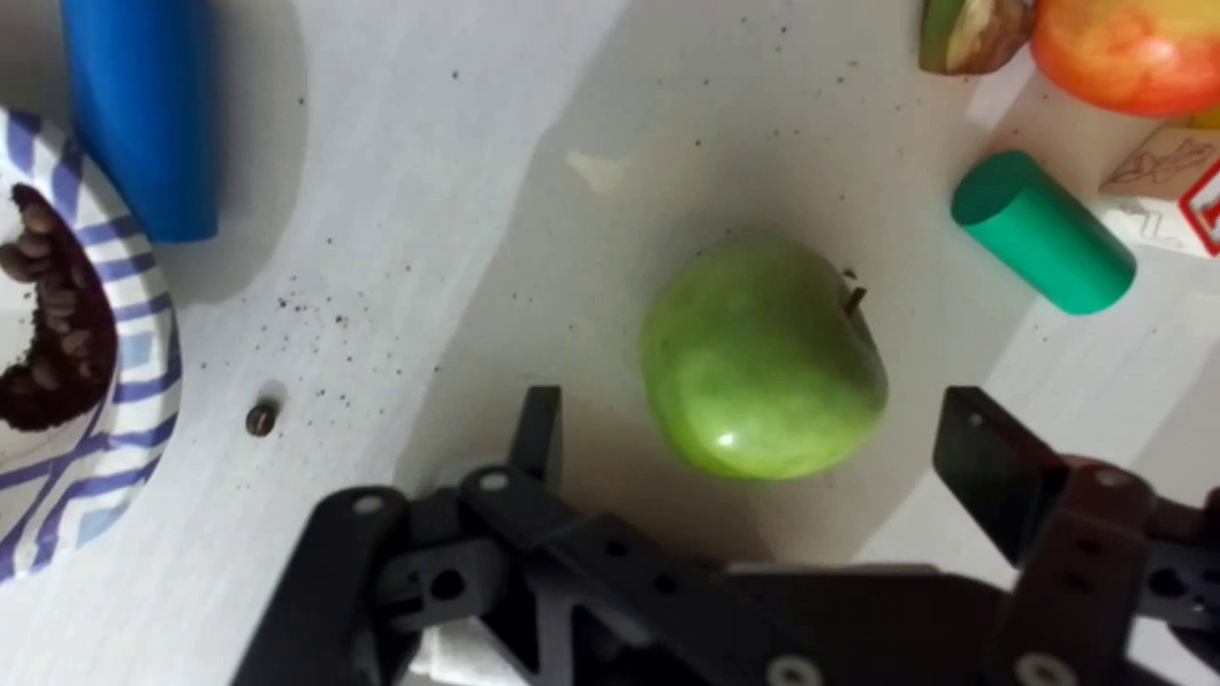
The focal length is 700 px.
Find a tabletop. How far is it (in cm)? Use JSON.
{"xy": [429, 143], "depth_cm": 20.1}
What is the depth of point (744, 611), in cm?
7.8
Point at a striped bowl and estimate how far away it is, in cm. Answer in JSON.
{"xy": [144, 314], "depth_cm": 16.9}
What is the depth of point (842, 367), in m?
0.19
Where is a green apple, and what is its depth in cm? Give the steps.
Pixel: (762, 356)
Edges: (713, 247), (802, 477)
Apparent span = sqrt((802 - 713)^2 + (477 - 247)^2) = 247 px
Physical span ≈ 7.3 cm
Distance from the camera = focal length * physical span / apparent span = 700 * 7.3 / 247 = 20.7 cm
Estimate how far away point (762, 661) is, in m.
0.07
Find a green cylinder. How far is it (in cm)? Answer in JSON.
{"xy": [1044, 233], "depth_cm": 22.1}
